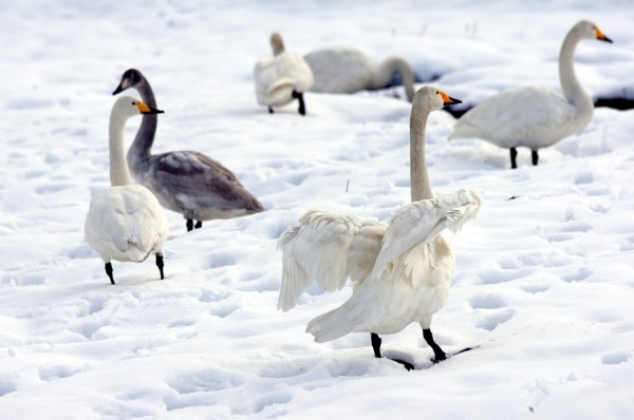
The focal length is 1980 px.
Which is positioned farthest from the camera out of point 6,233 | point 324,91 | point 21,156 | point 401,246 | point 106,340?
point 324,91

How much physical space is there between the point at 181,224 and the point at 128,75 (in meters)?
2.90

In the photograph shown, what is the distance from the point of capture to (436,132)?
20.7 metres

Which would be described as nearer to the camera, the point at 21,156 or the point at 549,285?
the point at 549,285

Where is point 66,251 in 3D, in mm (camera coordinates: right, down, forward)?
(-1981, 329, 15664)

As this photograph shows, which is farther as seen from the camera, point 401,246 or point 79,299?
point 79,299

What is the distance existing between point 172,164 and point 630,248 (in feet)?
20.1

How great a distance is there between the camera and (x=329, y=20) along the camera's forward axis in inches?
1457

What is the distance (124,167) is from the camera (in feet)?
49.8

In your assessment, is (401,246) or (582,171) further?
(582,171)

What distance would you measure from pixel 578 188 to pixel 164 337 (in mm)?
5244

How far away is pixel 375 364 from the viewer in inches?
357

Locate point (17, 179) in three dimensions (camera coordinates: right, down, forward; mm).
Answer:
(-3015, -303, 19969)

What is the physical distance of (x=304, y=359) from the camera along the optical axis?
9.41m

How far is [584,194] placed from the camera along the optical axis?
581 inches

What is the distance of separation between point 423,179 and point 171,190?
23.3ft

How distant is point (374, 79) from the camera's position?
29625mm

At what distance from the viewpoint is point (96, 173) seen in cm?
2023

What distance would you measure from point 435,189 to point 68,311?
5.32 meters

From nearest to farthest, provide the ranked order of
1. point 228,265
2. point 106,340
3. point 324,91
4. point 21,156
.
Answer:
point 106,340 → point 228,265 → point 21,156 → point 324,91

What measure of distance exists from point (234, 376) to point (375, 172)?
29.9 ft

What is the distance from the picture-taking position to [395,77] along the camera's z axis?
30.6 metres

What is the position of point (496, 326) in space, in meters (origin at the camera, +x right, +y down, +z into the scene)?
(0.91, 0.59, 10.09)
